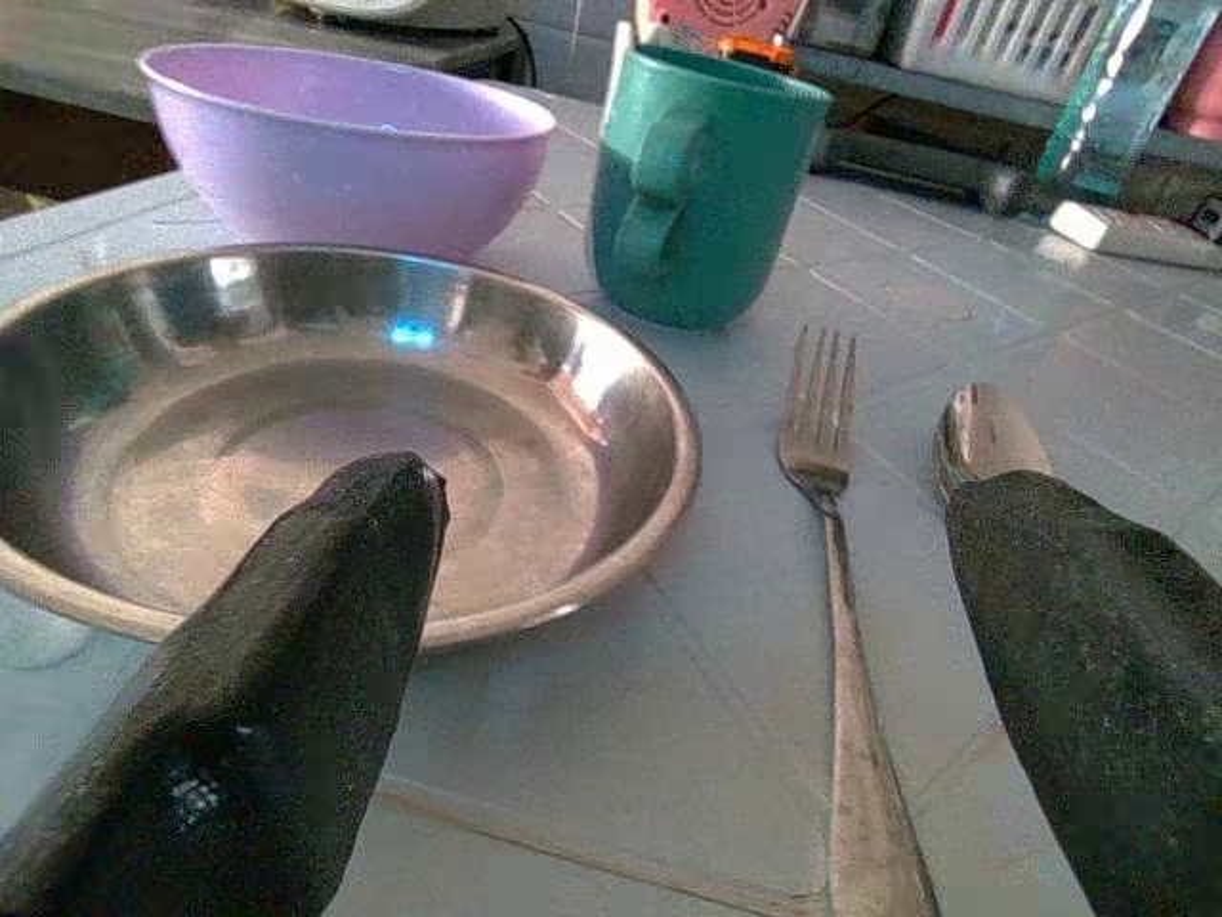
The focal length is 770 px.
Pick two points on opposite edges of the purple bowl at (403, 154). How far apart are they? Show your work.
Real size ≈ 12.1 cm
Edge pixels: (165, 137), (542, 165)
Size in the image = √((542 − 165)² + (165 − 137)²) = 378 px
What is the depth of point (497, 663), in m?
0.154
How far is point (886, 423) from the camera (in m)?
0.273
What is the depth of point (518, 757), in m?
0.138
